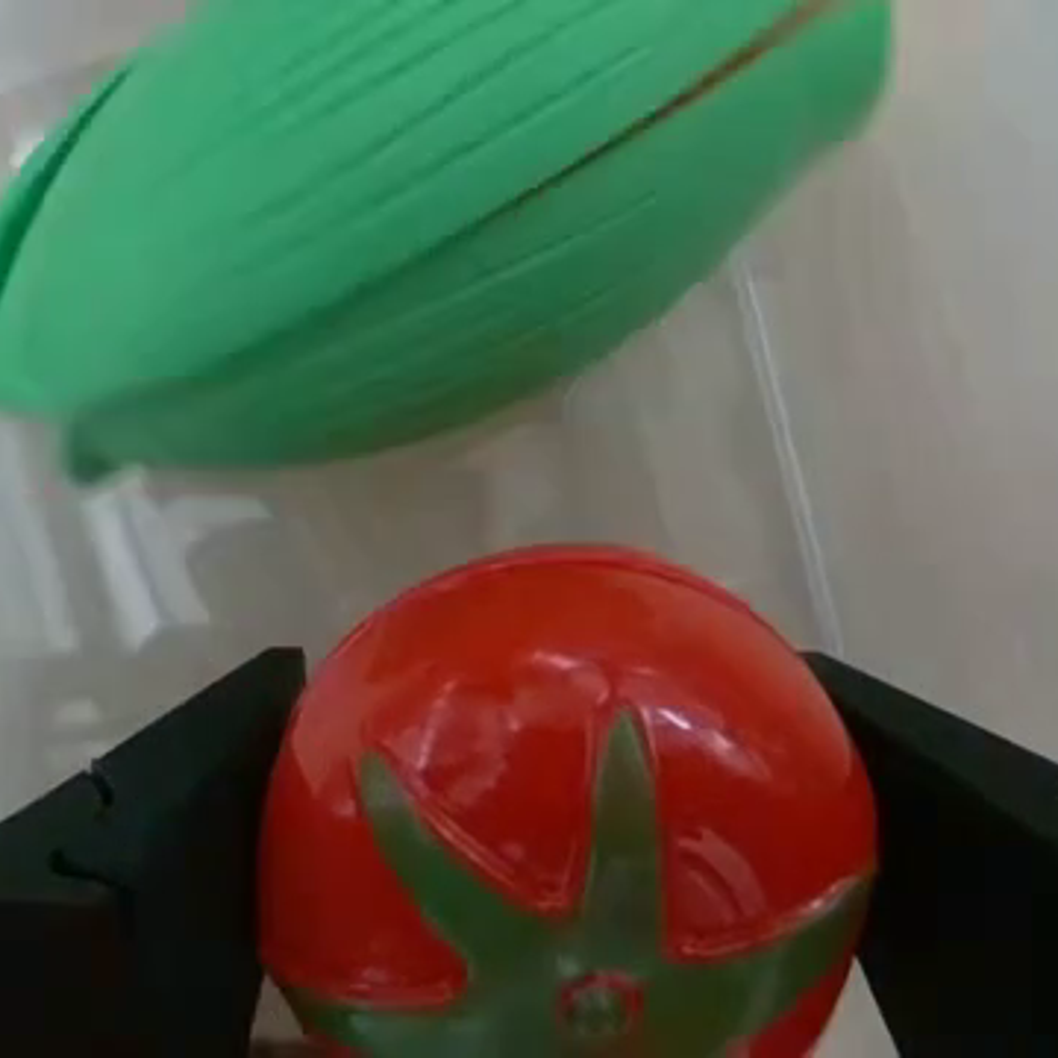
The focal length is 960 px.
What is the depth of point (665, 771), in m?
0.068
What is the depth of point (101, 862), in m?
0.061
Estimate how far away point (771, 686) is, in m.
0.074
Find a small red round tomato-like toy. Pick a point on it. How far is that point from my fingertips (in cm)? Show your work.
Where the fingertips would meet: pixel (563, 704), depth ≈ 11.0 cm
Small red round tomato-like toy: pixel (568, 853), depth ≈ 6.8 cm
Forward = object depth - fingertip depth = 6.8 - 11.0 = -4.2 cm
Right of the fingertips ≈ -0.3 cm
Down from the fingertips ≈ 0.3 cm
Straight-line distance = sqrt(forward^2 + right^2 + down^2) = sqrt((-4.2)^2 + (-0.3)^2 + 0.3^2) = 4.2 cm
